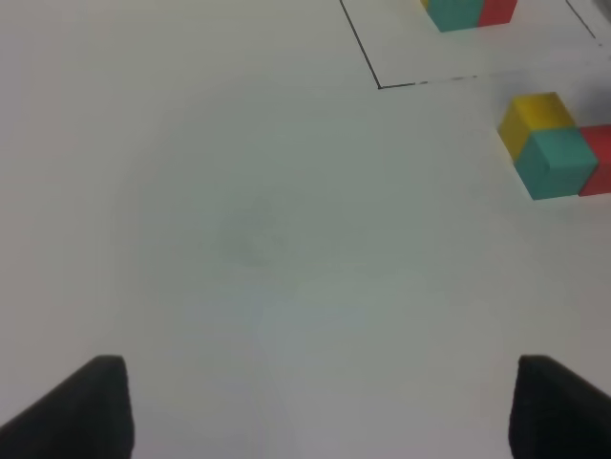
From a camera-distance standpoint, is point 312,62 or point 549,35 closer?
point 312,62

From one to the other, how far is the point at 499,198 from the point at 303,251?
167 mm

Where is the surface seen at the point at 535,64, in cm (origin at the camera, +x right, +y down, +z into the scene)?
(21.8, -16.4, 56.7)

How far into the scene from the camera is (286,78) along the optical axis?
0.541 metres

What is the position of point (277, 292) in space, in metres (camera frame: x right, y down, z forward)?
(-0.024, 0.042, 0.409)

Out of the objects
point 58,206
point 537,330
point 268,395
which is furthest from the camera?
point 58,206

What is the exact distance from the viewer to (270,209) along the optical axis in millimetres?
451

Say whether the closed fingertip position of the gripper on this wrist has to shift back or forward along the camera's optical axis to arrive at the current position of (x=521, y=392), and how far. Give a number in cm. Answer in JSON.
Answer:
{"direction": "back", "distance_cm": 2.0}

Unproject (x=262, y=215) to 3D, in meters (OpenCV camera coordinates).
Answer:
(-0.038, -0.014, 0.448)

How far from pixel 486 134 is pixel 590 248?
132 mm

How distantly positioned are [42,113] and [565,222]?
441mm

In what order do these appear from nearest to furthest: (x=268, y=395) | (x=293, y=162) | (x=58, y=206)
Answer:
(x=268, y=395), (x=58, y=206), (x=293, y=162)

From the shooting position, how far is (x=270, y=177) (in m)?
0.471

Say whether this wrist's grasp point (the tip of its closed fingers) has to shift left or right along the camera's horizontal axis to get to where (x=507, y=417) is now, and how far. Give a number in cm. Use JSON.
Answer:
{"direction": "right", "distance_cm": 3.4}

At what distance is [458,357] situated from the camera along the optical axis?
0.386m

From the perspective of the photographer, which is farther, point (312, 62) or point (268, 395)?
point (312, 62)

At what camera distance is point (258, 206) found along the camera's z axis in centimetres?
45.2

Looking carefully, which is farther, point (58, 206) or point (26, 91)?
point (26, 91)

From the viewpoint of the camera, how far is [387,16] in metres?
0.602

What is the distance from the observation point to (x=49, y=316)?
1.280 ft

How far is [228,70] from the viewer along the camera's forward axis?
0.544 m

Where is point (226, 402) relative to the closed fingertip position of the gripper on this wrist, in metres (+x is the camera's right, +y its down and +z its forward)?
(-0.056, 0.075, 0.238)

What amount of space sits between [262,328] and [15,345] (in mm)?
158

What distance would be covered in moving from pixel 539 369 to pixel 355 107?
43.6 cm

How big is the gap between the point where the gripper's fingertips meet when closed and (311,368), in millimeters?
260

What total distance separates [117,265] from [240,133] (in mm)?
156

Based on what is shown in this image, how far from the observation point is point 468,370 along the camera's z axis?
381 millimetres
